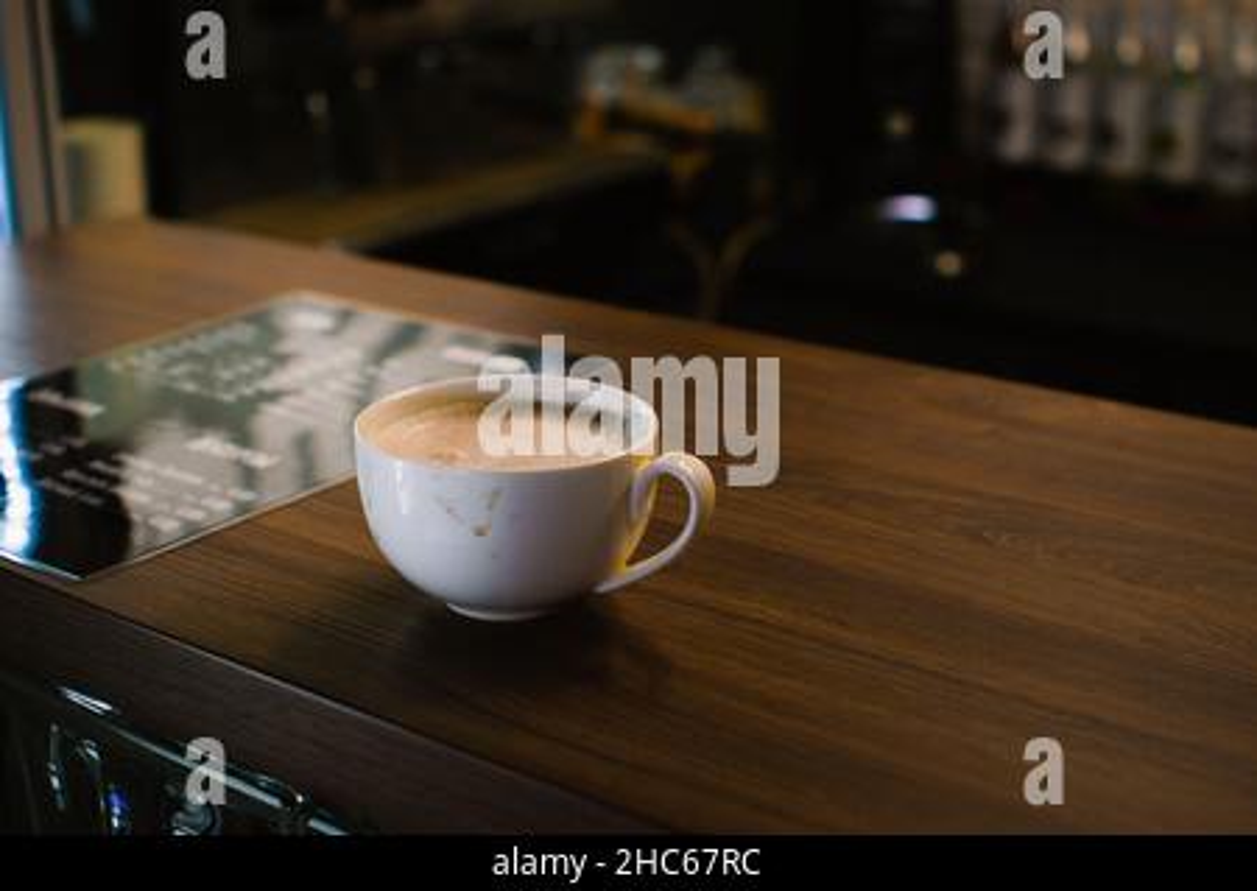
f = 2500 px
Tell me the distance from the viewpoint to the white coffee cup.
around 833 mm

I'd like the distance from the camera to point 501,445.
around 873 mm

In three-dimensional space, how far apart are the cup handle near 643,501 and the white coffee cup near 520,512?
around 50 mm

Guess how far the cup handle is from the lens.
around 862 mm

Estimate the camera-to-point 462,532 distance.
around 836 mm

